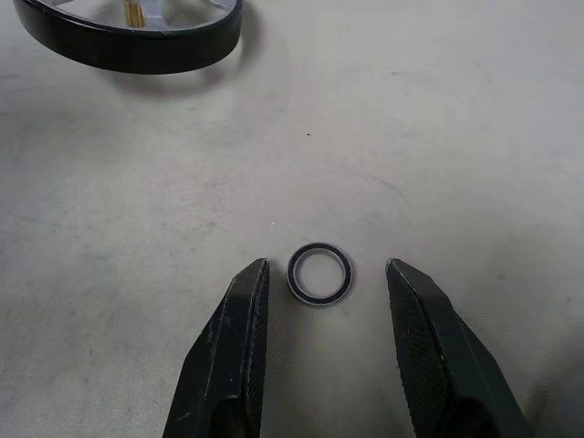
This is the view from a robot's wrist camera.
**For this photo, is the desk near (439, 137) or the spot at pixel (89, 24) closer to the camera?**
the spot at pixel (89, 24)

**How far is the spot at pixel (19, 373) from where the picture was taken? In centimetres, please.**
9.1 cm

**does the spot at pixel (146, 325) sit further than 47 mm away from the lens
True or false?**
true

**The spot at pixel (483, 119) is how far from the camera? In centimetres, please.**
14.0 cm

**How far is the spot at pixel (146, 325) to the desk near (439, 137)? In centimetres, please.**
11.9 cm

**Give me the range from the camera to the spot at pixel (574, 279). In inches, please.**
4.2 in

